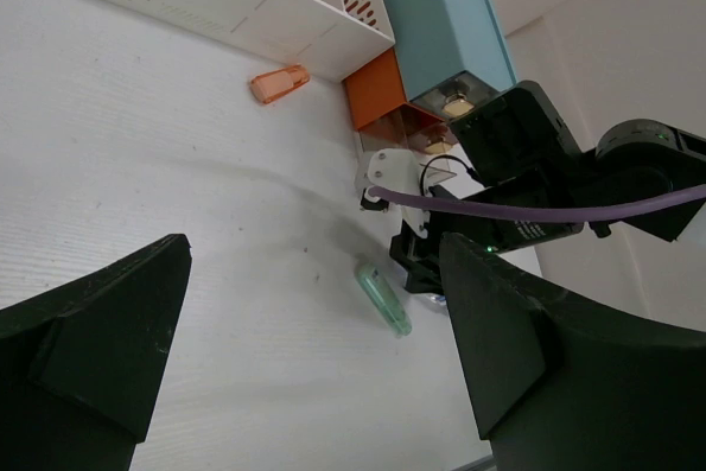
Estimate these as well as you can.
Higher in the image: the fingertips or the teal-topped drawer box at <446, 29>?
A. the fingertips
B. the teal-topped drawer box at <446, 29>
B

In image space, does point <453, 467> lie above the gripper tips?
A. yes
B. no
B

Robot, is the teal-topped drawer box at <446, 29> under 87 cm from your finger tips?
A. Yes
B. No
A

